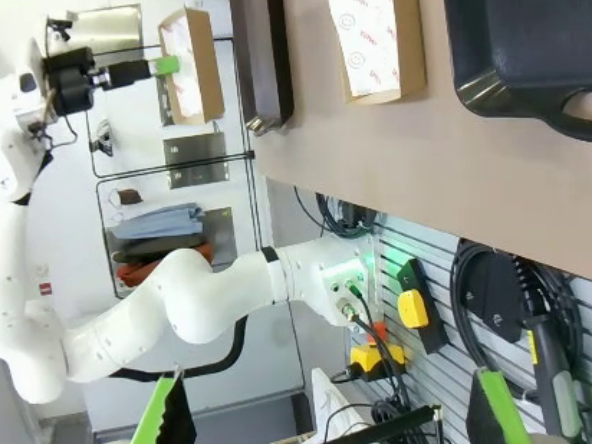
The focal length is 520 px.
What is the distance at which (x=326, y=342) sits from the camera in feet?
12.613

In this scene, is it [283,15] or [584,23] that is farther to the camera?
[283,15]

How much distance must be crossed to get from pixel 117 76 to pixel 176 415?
0.621 m

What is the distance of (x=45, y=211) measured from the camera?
4.129 meters

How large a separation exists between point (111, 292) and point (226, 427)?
1727mm

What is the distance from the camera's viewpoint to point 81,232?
4219 millimetres

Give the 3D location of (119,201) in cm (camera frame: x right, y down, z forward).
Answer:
(-149.3, -17.6, 425.8)

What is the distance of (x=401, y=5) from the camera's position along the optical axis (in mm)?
438

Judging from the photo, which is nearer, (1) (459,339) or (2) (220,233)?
(1) (459,339)

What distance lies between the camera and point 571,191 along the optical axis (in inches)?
12.09

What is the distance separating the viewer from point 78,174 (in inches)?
163.93

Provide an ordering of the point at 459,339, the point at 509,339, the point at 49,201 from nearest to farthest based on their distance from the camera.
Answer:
the point at 509,339, the point at 459,339, the point at 49,201

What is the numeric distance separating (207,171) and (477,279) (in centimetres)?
398.6

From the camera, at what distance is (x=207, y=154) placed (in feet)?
14.608

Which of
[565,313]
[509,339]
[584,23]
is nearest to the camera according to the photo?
[584,23]

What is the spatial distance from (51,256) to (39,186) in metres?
0.612

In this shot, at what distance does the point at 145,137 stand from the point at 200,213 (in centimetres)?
81.4

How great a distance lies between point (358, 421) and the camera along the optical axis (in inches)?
40.55

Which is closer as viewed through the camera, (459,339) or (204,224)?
(459,339)

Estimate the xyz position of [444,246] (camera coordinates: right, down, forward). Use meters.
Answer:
(0.218, 0.035, 0.745)

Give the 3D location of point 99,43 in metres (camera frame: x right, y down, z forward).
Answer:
(-1.670, -1.512, 4.051)

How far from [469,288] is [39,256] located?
427.6 cm

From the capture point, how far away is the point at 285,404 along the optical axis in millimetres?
4897
